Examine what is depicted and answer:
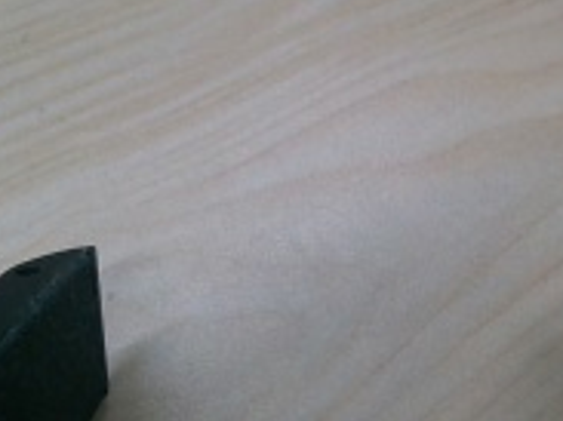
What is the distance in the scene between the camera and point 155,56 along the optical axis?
0.139 meters

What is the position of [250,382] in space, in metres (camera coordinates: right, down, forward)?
(-0.005, 0.027, 0.103)

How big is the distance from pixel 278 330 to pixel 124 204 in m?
0.037

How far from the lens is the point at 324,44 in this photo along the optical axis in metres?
0.140

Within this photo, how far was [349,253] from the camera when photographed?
0.114 metres

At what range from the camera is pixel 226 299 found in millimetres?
111

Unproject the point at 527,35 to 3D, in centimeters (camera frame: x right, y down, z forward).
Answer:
(5.2, -3.7, 14.0)

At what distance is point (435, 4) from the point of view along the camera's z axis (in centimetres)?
14.6

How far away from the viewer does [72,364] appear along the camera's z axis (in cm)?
8.1

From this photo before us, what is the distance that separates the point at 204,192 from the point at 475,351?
5.4 centimetres

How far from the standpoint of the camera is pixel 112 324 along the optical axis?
0.109 metres

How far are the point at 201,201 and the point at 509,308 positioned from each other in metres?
0.056

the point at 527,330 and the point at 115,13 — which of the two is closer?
the point at 527,330

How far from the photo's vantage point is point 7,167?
126 mm

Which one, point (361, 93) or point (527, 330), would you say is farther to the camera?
point (361, 93)

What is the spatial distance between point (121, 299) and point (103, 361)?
0.014 m

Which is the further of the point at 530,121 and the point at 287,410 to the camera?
the point at 530,121

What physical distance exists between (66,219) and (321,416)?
0.185ft

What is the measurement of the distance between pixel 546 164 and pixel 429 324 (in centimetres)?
4.0

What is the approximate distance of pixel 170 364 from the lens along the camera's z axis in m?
0.105

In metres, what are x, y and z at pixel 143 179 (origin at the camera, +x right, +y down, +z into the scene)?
(-0.025, -0.005, 0.124)
